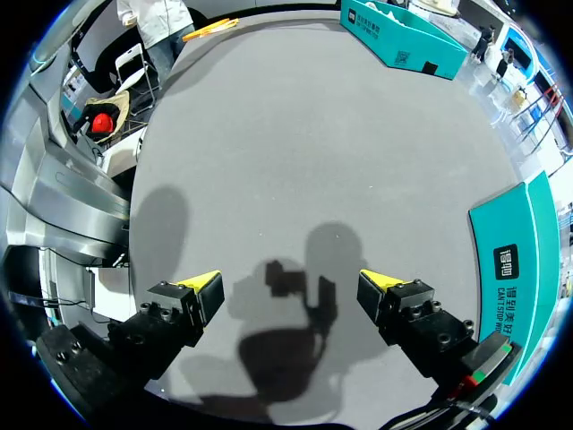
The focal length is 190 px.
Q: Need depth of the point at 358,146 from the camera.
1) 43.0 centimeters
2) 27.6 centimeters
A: 2
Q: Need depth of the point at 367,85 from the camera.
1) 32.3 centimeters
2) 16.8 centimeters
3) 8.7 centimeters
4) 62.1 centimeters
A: 1
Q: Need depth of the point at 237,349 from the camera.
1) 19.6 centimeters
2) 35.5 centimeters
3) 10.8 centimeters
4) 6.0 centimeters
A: 1
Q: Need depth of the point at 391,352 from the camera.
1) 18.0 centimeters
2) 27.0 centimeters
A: 1
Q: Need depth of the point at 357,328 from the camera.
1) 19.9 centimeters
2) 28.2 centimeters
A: 1
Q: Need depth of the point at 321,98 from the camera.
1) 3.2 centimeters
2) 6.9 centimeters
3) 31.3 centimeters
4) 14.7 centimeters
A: 3
